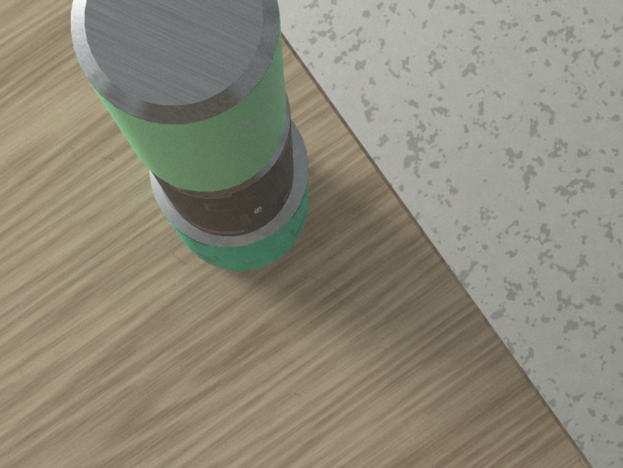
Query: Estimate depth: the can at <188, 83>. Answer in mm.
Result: Roughly 413 mm
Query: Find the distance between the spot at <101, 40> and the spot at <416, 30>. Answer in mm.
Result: Roughly 1095 mm
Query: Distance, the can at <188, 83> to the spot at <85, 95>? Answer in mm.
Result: Roughly 405 mm
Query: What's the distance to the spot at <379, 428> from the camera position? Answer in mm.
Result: Roughly 791 mm
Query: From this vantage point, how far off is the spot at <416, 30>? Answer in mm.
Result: Roughly 1491 mm
